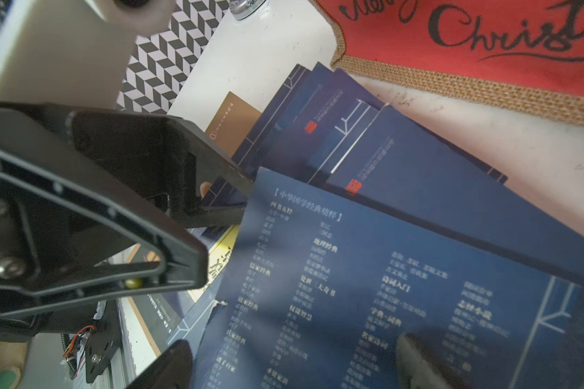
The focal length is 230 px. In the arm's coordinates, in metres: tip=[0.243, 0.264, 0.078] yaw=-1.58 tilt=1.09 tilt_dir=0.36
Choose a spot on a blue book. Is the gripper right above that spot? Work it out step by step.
Blue book: at (339, 276)
Where the gripper would land: (281, 349)
Gap right in the picture ≈ 0.029 m
Gap up in the picture ≈ 0.025 m
Picture right, in the arm's axes = (cos(yaw), sin(yaw)) = (cos(-1.58), sin(-1.58)) = (-0.009, -1.000)
Picture up, in the arm's axes = (-sin(yaw), cos(yaw)) = (1.000, -0.009)
Move = gap right × picture right + gap up × picture up = 0.029 × (-0.009, -1.000) + 0.025 × (1.000, -0.009) = (0.025, -0.029) m
Goal = tip + move = (0.243, 0.264) + (0.025, -0.029) = (0.268, 0.235) m
Distance to move = √(0.025² + (-0.029)²) = 0.038 m
Lined up (within 0.02 m)? 0.038 ≥ 0.02, so no
